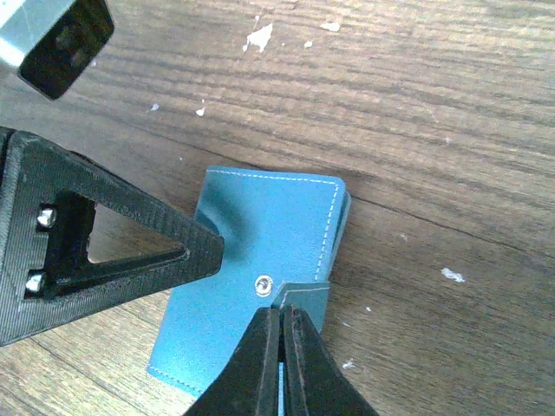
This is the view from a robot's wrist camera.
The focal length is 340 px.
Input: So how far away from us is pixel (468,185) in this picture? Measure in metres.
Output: 0.15 metres
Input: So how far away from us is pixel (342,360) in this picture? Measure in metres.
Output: 0.15 metres
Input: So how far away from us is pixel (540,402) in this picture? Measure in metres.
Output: 0.13 metres
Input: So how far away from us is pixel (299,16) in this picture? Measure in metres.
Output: 0.20 metres
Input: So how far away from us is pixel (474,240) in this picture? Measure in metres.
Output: 0.15 metres
